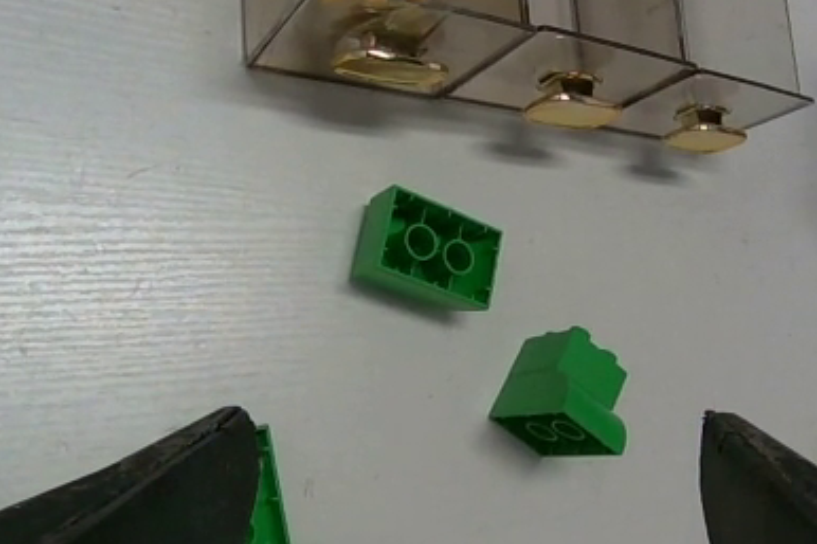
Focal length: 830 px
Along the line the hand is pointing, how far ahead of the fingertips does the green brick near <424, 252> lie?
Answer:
13.2 centimetres
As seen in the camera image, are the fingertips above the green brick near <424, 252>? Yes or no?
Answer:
no
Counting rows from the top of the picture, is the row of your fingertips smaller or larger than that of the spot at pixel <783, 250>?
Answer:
larger
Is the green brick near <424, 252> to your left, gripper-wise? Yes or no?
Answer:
yes
